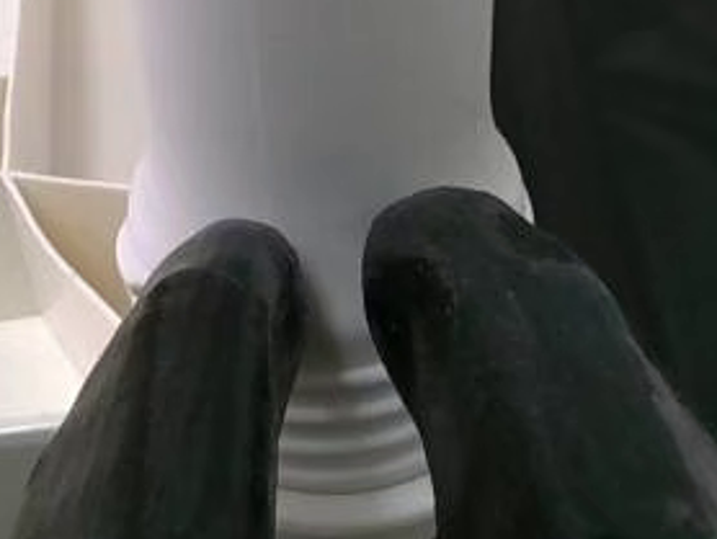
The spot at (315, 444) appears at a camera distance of 112 millimeters.
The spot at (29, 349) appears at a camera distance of 166 millimeters.
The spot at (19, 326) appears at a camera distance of 169 millimeters.
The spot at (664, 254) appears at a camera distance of 204 millimeters.
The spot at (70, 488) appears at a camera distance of 64 millimeters.
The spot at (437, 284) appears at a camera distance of 79 millimeters.
